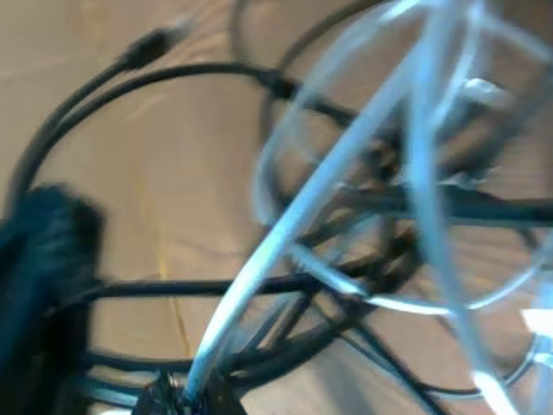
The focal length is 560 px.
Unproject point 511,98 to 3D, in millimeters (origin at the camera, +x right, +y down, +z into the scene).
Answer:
(87, -41, 232)

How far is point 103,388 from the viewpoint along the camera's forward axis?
15.2 cm

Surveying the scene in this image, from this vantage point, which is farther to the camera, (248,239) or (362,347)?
(248,239)

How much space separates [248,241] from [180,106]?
6.96 inches

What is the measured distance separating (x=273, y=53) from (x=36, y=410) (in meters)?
0.30

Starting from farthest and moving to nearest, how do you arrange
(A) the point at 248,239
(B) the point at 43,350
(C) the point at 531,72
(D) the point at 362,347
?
(A) the point at 248,239, (D) the point at 362,347, (C) the point at 531,72, (B) the point at 43,350

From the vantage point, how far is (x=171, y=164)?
2.295ft

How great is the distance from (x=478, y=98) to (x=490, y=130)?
0.01 m

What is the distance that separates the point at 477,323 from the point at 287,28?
7.98 inches

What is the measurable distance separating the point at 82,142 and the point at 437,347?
27.42 inches

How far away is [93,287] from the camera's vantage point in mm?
148

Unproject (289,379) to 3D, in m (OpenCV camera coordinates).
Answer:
(0.011, 0.168, 0.547)

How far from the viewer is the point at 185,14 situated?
1.654 feet

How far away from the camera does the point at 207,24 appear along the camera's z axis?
1.536ft

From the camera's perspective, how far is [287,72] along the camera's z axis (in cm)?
37.3

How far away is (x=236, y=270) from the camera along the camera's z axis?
1.932ft

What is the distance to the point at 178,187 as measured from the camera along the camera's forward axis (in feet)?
2.32

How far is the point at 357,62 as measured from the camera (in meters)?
0.31

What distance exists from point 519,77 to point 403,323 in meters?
0.17

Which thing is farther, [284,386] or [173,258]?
[173,258]

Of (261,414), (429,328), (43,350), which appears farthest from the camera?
(261,414)

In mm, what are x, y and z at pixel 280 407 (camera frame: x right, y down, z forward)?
(3, 213, 594)

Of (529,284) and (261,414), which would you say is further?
(261,414)
